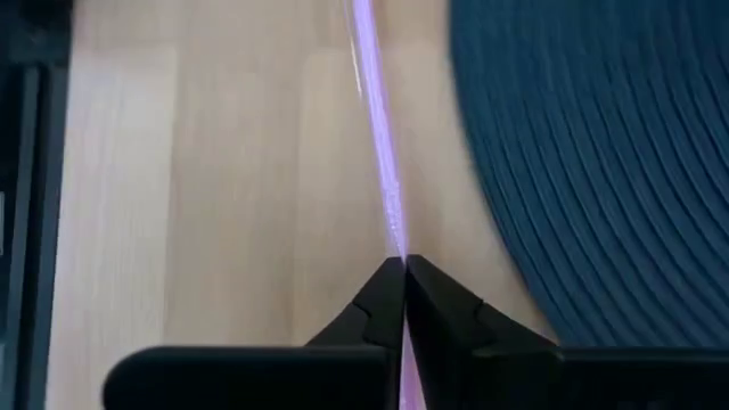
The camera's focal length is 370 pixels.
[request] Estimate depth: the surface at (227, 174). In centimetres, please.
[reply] Roughly 12.4 cm.
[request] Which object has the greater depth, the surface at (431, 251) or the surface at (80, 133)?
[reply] The surface at (80, 133).
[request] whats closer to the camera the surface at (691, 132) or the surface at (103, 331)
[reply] The surface at (691, 132).
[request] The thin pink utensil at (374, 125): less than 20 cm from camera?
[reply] Yes.
